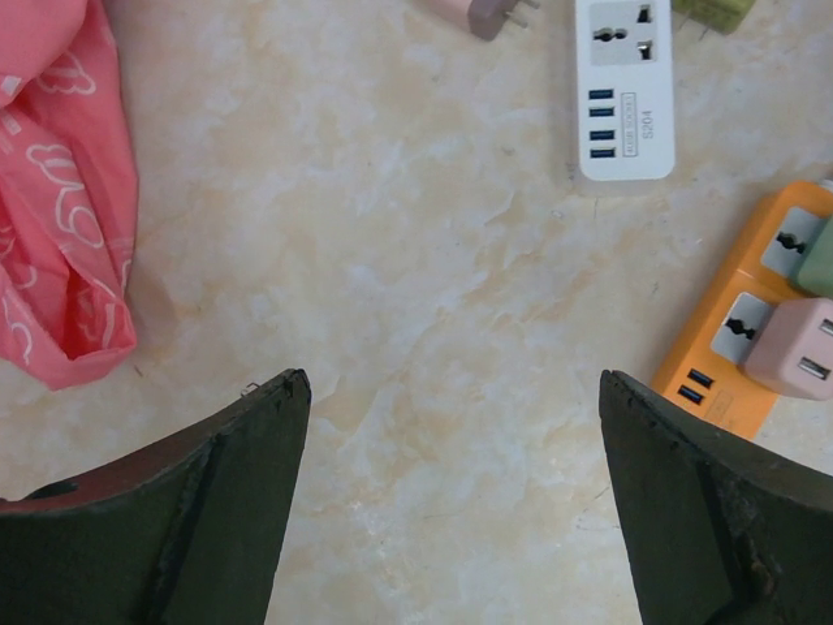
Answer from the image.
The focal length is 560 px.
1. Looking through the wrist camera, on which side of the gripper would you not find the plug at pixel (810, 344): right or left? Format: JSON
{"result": "left"}
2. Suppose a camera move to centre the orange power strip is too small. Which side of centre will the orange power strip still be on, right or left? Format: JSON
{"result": "right"}
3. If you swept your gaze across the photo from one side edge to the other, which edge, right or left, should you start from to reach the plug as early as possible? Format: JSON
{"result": "right"}
